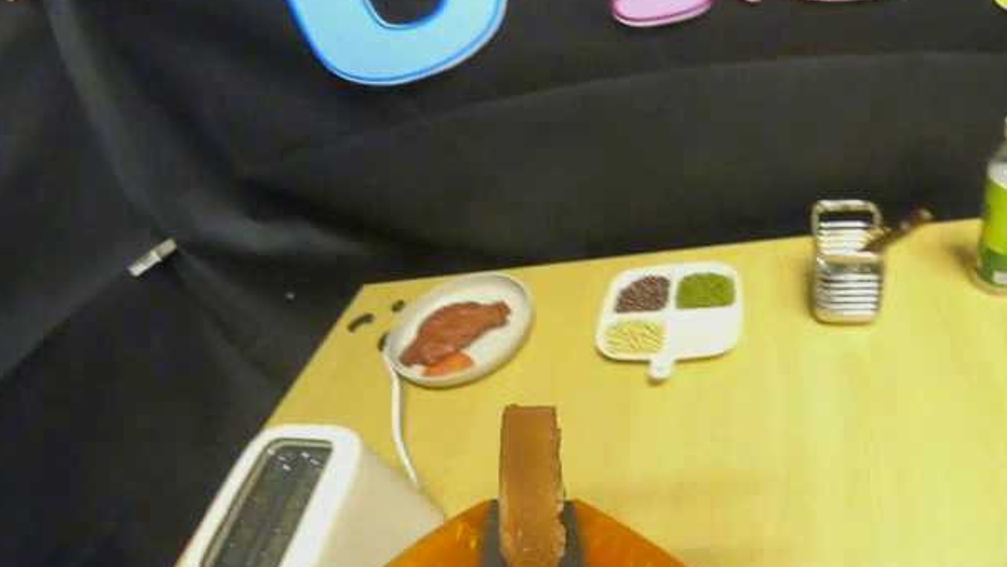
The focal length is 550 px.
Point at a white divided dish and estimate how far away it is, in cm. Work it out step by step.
Pixel: (697, 332)
Edge pixels: (597, 321), (741, 321)
Size in pixels = 741 − 597 = 144 px
Physical size ≈ 15.6 cm
Depth = focal length × physical size / size in pixels = 550 × 15.6 / 144 = 59.6 cm
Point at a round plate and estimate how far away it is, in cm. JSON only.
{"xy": [490, 287], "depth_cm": 73.2}
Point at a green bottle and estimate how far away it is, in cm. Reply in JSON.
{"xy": [994, 237], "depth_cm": 41.5}
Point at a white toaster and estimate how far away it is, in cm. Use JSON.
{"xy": [319, 512], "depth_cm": 29.6}
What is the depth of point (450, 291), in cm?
74.6
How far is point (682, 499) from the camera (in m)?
0.406
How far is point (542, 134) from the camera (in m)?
0.664
